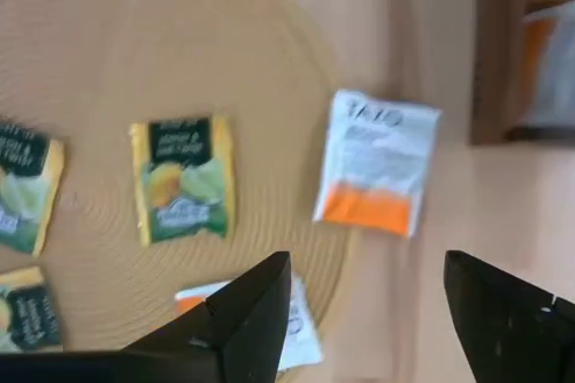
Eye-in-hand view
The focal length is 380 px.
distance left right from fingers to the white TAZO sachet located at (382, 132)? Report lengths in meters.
right: 0.015 m
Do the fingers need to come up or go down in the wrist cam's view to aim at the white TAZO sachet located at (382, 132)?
up
